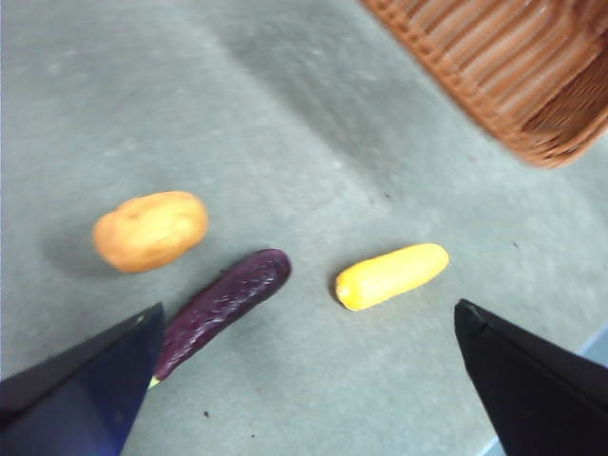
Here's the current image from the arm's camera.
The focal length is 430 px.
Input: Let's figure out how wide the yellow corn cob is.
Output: Probably around 1.5 inches.
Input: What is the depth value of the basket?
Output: Estimated at 15.0 inches.
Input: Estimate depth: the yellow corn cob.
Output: It's 15.4 inches away.
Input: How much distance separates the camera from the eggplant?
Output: Approximately 14.3 inches.
